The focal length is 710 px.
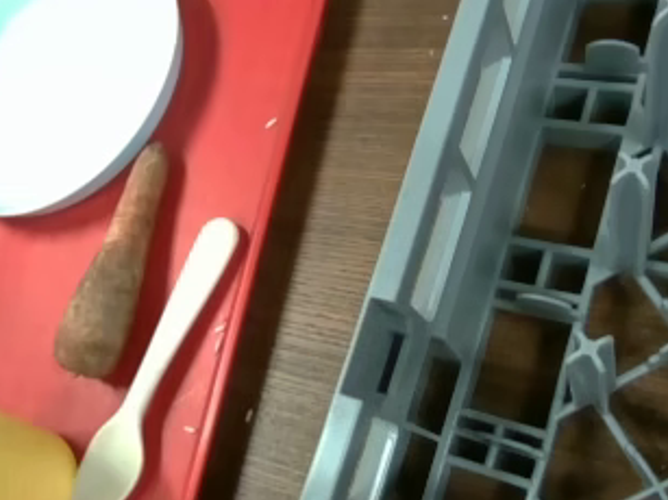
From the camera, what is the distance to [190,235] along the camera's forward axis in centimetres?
36.1

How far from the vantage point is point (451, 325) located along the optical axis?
0.826ft

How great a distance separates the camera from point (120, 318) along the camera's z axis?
13.23 inches

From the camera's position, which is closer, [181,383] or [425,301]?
[425,301]

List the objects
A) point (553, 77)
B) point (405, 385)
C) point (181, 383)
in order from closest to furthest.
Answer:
point (405, 385) < point (553, 77) < point (181, 383)

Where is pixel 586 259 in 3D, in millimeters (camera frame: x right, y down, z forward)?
(97, 4, 275)

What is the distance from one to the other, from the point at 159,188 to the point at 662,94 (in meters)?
0.236

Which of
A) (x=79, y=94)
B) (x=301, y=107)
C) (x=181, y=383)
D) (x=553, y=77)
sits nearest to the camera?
(x=553, y=77)

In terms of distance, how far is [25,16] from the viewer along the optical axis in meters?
0.457

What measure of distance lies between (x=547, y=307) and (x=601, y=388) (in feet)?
0.135

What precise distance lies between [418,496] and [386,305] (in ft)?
0.337

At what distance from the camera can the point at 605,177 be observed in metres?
0.295

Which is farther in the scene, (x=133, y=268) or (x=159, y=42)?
(x=159, y=42)

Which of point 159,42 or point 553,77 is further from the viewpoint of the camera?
point 159,42

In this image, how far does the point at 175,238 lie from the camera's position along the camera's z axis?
36.4 cm

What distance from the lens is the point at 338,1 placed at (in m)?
0.383

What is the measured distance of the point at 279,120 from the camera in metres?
0.364

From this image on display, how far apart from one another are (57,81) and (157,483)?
0.254m

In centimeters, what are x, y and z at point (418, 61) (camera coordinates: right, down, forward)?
(4.1, -9.1, 35.1)

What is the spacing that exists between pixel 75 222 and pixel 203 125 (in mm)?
92

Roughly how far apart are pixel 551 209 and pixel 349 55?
0.136 meters

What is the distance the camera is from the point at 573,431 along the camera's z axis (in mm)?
267

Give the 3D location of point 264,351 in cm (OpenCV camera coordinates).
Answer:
(-3.3, 4.8, 32.7)
